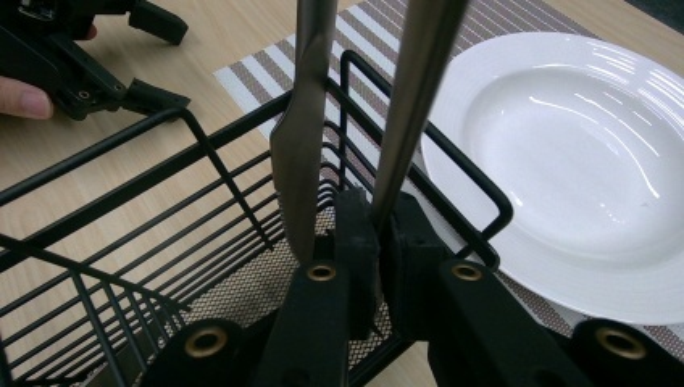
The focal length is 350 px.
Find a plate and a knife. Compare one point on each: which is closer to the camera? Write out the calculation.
Plate: at (558, 108), depth ≈ 26.6 cm
Knife: at (297, 133), depth ≈ 12.2 cm
Comparison: 12.2 < 26.6
Closer: knife
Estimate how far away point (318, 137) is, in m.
0.127
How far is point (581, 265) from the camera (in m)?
0.197
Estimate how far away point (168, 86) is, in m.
0.285
